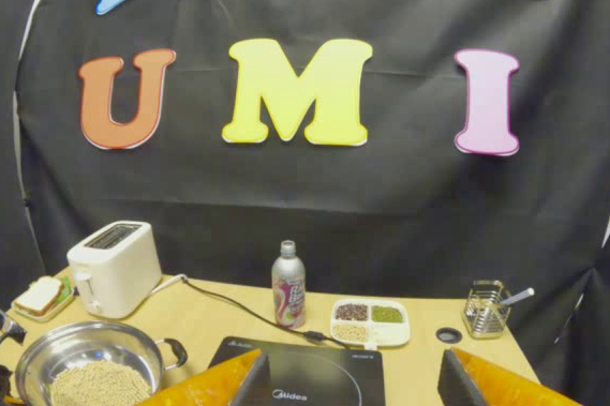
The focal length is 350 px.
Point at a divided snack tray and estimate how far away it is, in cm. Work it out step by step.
Pixel: (365, 314)
Edges: (330, 320), (408, 326)
Size in the image = √((408 − 330)² + (326 − 320)²) = 78 px
Physical size ≈ 16.1 cm
Distance from the camera = focal length × physical size ÷ size in the image = 350 × 16.1 ÷ 78 = 72.2 cm
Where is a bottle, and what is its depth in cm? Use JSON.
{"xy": [288, 268], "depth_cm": 62.9}
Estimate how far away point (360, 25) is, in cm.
74.8
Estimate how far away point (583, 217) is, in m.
0.818
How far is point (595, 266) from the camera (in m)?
0.850
